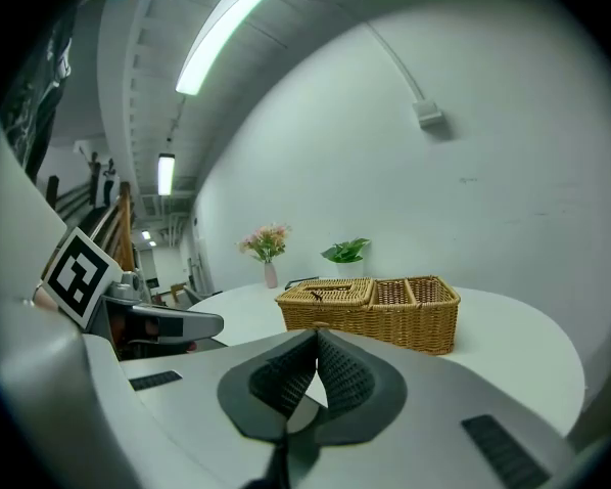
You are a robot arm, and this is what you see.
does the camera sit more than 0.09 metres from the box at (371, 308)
Yes
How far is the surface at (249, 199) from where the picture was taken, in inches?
About 50.2 inches
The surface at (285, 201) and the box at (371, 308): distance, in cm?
About 86.3 centimetres
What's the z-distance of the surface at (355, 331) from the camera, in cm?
About 22.3 centimetres
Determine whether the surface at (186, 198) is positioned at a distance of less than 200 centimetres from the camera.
No
